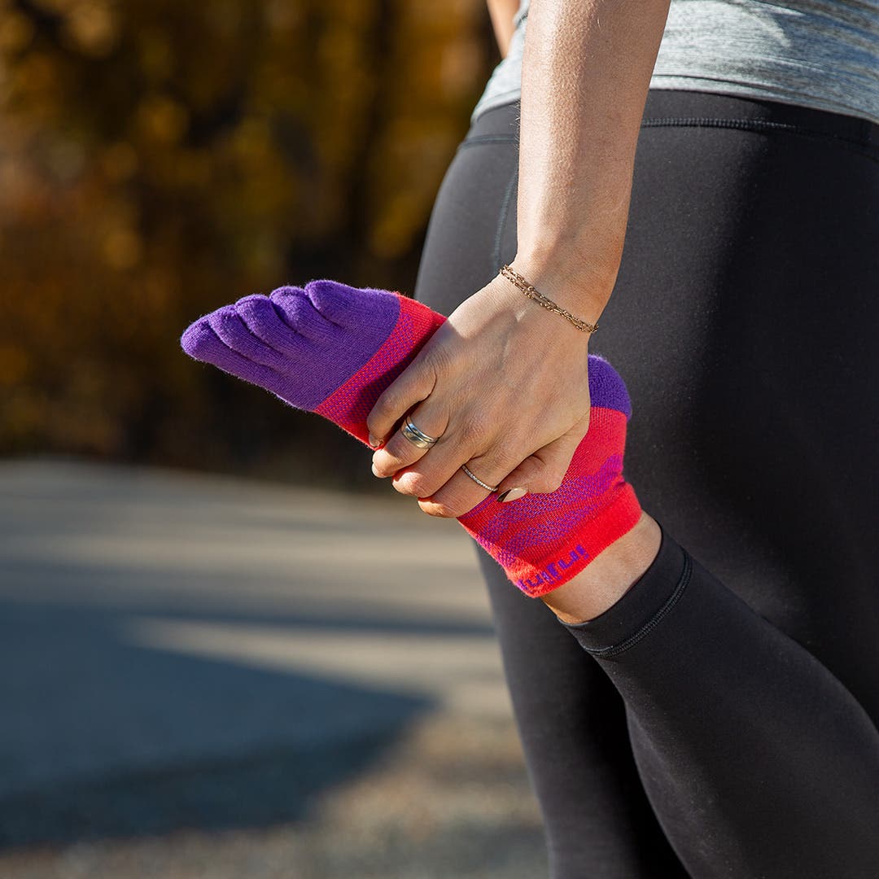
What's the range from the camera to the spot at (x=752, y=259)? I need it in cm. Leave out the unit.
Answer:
103.7
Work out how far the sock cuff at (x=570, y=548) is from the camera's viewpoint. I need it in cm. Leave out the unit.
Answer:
99.6
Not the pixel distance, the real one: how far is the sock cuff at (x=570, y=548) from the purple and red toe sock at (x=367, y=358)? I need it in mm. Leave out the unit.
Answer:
155
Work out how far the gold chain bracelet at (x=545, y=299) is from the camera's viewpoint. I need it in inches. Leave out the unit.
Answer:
37.1
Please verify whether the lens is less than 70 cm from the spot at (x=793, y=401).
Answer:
no
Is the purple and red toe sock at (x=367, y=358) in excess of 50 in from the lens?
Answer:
no
